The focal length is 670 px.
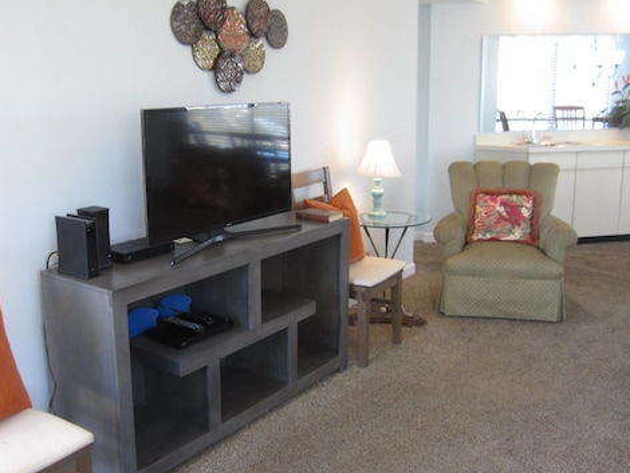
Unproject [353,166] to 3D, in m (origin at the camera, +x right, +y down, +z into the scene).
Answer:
(0.24, -0.45, 4.34)

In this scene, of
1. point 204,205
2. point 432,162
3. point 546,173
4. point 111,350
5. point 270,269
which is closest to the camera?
point 111,350

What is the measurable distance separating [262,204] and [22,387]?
1.40 metres

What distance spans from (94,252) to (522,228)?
3071 millimetres

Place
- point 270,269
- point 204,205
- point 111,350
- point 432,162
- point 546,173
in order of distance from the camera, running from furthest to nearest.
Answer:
point 432,162 → point 546,173 → point 270,269 → point 204,205 → point 111,350

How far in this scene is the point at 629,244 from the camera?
20.5 ft

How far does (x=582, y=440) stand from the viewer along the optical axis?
282 cm

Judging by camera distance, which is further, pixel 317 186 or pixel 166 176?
pixel 317 186

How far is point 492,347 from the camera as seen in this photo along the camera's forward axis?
149 inches

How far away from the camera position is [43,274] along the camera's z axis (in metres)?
2.38

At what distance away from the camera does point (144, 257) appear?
8.48 ft

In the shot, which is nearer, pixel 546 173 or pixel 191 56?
pixel 191 56

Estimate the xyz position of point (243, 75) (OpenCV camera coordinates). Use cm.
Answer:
(-36, -81, 334)

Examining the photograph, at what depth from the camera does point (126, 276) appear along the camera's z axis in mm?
2339

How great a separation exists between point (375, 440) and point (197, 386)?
30.1 inches

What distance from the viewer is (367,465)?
2.59 m

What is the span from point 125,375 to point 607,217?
17.1 ft

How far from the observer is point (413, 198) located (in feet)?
16.3

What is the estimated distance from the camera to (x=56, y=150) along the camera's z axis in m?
2.47

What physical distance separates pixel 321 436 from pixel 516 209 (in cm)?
237

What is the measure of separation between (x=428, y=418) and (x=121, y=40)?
206cm

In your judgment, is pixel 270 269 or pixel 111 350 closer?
pixel 111 350

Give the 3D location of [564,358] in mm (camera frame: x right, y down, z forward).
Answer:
(1324, 648, 3648)
